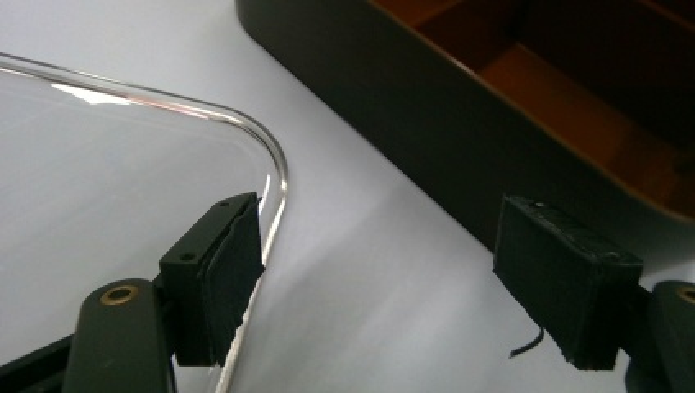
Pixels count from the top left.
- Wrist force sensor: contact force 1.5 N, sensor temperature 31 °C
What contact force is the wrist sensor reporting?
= The wrist sensor is reporting a contact force of 1.5 N.
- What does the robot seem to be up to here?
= Its open gripper seems to be positioned near a clear, rounded-corner item and a dark container, perhaps to pick one of them up, but the exact task isn't clear.
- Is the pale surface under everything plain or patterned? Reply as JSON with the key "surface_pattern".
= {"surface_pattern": "plain"}
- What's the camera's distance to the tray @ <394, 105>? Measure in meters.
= 0.140
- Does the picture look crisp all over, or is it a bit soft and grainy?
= It looks a bit soft and grainy.
